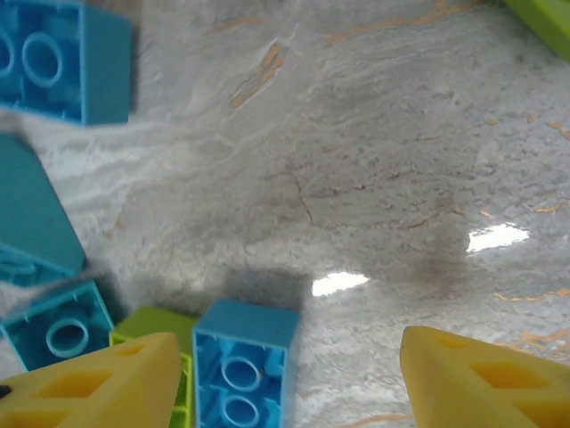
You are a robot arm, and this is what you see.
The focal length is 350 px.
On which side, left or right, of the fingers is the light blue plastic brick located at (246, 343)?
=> Left
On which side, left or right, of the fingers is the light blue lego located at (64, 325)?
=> Left
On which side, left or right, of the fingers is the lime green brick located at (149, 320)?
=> Left
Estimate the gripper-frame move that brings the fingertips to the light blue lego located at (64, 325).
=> Left: 86 mm, down: 23 mm and forward: 33 mm
